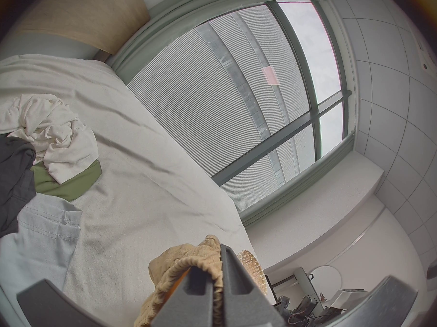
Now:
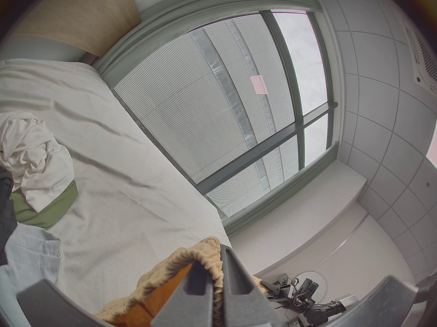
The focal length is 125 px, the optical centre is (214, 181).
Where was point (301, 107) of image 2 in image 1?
[315, 95]
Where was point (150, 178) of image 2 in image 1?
[169, 164]
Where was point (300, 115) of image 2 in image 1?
[314, 104]
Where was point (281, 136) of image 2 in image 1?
[295, 126]
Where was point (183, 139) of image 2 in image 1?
[199, 131]
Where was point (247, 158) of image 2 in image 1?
[263, 148]
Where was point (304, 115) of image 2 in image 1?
[318, 103]
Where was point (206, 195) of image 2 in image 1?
[222, 186]
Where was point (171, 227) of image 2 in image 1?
[191, 211]
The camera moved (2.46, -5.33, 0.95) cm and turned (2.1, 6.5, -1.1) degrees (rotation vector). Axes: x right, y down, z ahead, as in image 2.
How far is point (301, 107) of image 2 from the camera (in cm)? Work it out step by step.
Match in image 1: (315, 95)
Lens distortion: too large to triangulate
Estimated depth ≈ 129.8 cm
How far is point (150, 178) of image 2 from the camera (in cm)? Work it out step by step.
Match in image 1: (169, 164)
Lens distortion: too large to triangulate
Estimated depth ≈ 61.2 cm
